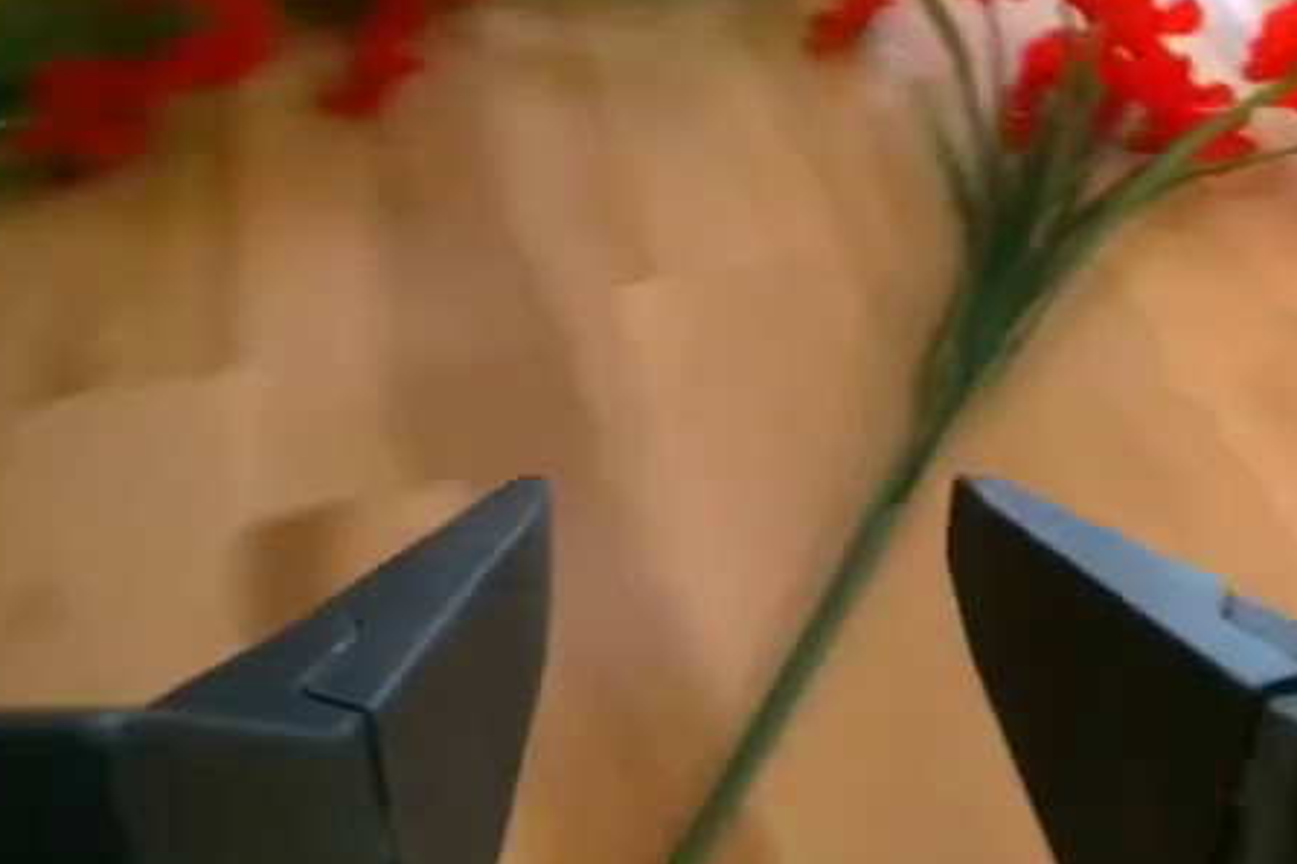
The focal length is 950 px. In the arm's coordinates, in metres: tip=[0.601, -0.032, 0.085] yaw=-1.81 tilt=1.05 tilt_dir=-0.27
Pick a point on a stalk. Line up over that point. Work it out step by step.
Stalk: pixel (876, 542)
Going straight down, the gripper lands at: (709, 732)
Gap right in the image ~ 0.036 m
Gap up in the image ~ 0.040 m
Image right, in the arm's axes = (cos(yaw), sin(yaw)) = (cos(-1.81), sin(-1.81)) = (-0.237, -0.972)
Image up, in the arm's axes = (-sin(yaw), cos(yaw)) = (0.972, -0.237)
Move = gap right * image right + gap up * image up = 0.036 * (-0.237, -0.972) + 0.040 * (0.972, -0.237) = (0.030, -0.044) m
Goal = tip + move = (0.601, -0.032) + (0.030, -0.044) = (0.631, -0.076) m
Distance to move = sqrt(0.030**2 + (-0.044)**2) = 0.053 m
Lined up already (within 0.02 m)? 0.053 >= 0.02, so no
